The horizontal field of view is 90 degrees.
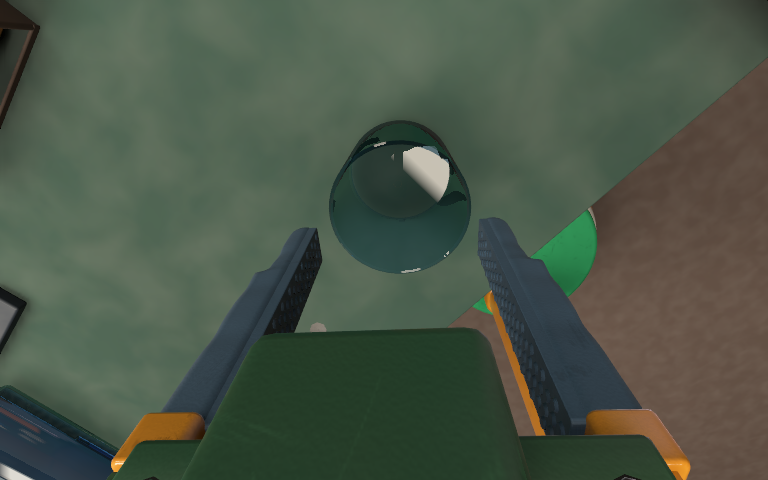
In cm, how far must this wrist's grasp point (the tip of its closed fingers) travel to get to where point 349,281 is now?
12.4

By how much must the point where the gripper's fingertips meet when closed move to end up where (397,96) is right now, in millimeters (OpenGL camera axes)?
(2, 85, -60)

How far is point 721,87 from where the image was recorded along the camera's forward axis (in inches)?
8.65

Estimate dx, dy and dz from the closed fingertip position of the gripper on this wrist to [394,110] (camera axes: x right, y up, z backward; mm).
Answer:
(0, 78, -64)

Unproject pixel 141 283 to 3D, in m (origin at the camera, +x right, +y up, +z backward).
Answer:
(-0.184, -0.033, -0.293)

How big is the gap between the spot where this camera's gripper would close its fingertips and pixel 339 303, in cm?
14.0

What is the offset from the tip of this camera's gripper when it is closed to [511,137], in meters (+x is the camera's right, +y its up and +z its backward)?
(0.072, 0.063, -0.068)

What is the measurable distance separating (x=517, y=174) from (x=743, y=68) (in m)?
0.13

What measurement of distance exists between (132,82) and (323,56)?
11.7cm

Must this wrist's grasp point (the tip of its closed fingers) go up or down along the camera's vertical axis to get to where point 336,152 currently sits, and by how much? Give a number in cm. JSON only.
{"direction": "up", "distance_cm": 5.6}

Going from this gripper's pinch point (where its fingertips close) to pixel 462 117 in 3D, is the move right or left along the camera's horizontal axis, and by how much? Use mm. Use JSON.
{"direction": "right", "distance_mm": 41}

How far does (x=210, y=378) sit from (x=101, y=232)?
0.822 feet

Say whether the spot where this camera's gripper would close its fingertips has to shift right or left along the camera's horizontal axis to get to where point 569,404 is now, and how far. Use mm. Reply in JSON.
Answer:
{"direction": "right", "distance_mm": 30}

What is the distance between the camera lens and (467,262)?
27.4 centimetres

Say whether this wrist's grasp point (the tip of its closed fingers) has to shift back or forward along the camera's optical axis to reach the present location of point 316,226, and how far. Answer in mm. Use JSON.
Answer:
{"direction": "forward", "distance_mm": 98}

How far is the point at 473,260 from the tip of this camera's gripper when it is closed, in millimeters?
120

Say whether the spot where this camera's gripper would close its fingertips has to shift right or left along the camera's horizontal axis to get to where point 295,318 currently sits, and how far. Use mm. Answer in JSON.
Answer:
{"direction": "left", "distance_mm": 36}

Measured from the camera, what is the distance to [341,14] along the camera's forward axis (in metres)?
0.21

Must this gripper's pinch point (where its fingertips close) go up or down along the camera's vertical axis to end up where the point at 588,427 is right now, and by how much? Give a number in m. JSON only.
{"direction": "down", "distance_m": 0.035}

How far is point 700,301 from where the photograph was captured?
45.40 inches
